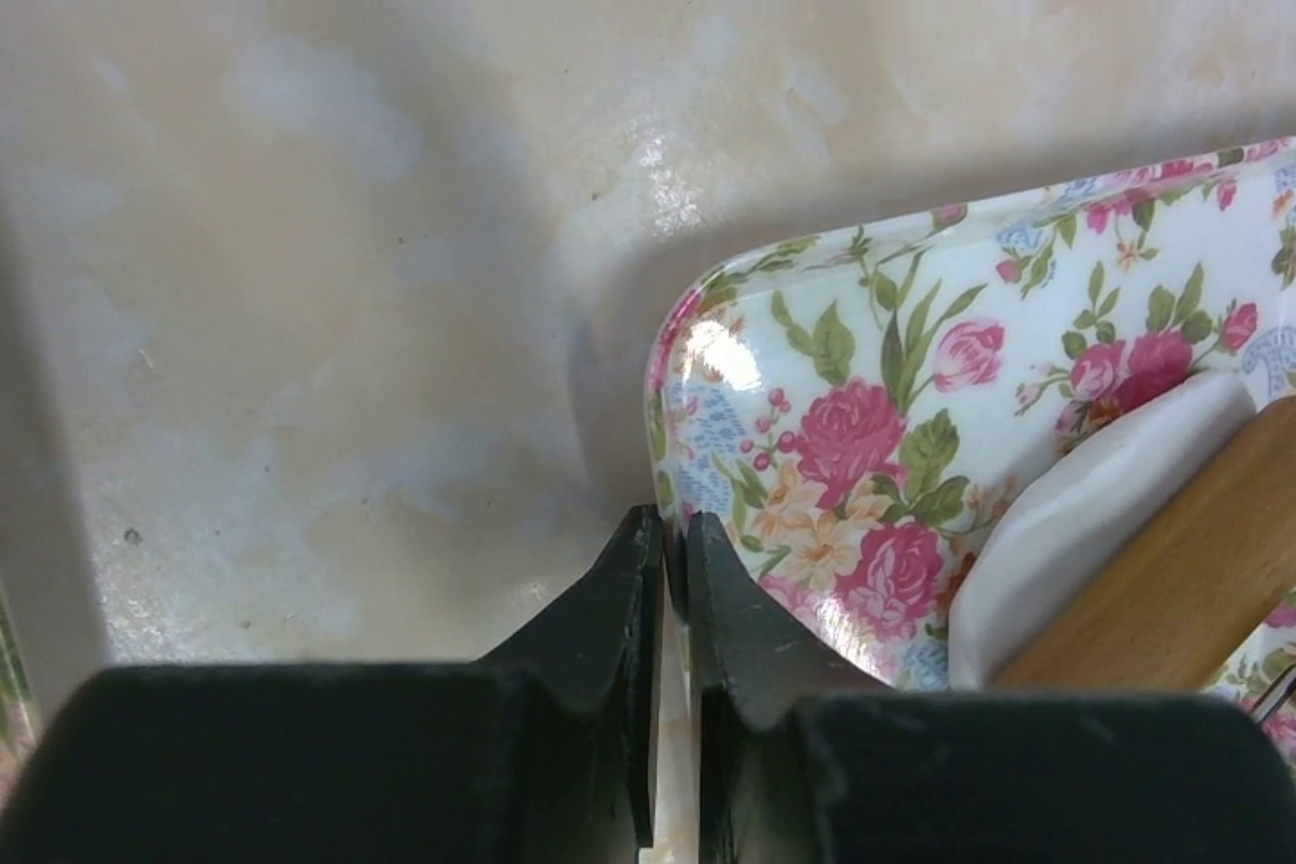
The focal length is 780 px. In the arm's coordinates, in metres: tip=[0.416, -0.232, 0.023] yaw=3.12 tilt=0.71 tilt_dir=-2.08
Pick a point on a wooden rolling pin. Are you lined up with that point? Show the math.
Wooden rolling pin: at (1239, 535)
Where the gripper would land if lowered straight down: (664, 525)
Error right in the picture ≈ 0.126 m
Error up in the picture ≈ -0.009 m
Picture right, in the arm's axes = (cos(yaw), sin(yaw)) = (cos(3.12), sin(3.12)) = (-1.000, 0.022)
Picture up, in the arm's axes = (-sin(yaw), cos(yaw)) = (-0.022, -1.000)
Move = error right × picture right + error up × picture up = 0.126 × (-1.000, 0.022) + (-0.009) × (-0.022, -1.000) = (-0.126, 0.012) m
New position = tip + move = (0.416, -0.232) + (-0.126, 0.012) = (0.290, -0.220) m
Distance to move = √((-0.126)² + 0.012²) = 0.127 m
Lined up (within 0.02 m)? 0.127 ≥ 0.02, so no
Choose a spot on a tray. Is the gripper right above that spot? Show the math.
Tray: at (899, 355)
Where the gripper would land if lowered straight down: (664, 525)
Error right in the picture ≈ 0.051 m
Error up in the picture ≈ 0.031 m
Picture right, in the arm's axes = (cos(yaw), sin(yaw)) = (cos(3.12), sin(3.12)) = (-1.000, 0.022)
Picture up, in the arm's axes = (-sin(yaw), cos(yaw)) = (-0.022, -1.000)
Move = error right × picture right + error up × picture up = 0.051 × (-1.000, 0.022) + 0.031 × (-0.022, -1.000) = (-0.052, -0.030) m
New position = tip + move = (0.416, -0.232) + (-0.052, -0.030) = (0.364, -0.262) m
Distance to move = √((-0.052)² + (-0.030)²) = 0.060 m
Lined up (within 0.02 m)? 0.060 ≥ 0.02, so no
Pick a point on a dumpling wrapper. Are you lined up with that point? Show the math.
Dumpling wrapper: at (1089, 503)
Where the gripper would land if lowered straight down: (664, 525)
Error right in the picture ≈ 0.102 m
Error up in the picture ≈ -0.005 m (measured in the arm's xy plane; from this camera angle, the point appears above the landing spot)
Picture right, in the arm's axes = (cos(yaw), sin(yaw)) = (cos(3.12), sin(3.12)) = (-1.000, 0.022)
Picture up, in the arm's axes = (-sin(yaw), cos(yaw)) = (-0.022, -1.000)
Move = error right × picture right + error up × picture up = 0.102 × (-1.000, 0.022) + (-0.005) × (-0.022, -1.000) = (-0.102, 0.007) m
New position = tip + move = (0.416, -0.232) + (-0.102, 0.007) = (0.314, -0.225) m
Distance to move = √((-0.102)² + 0.007²) = 0.102 m
Lined up (within 0.02 m)? 0.102 ≥ 0.02, so no
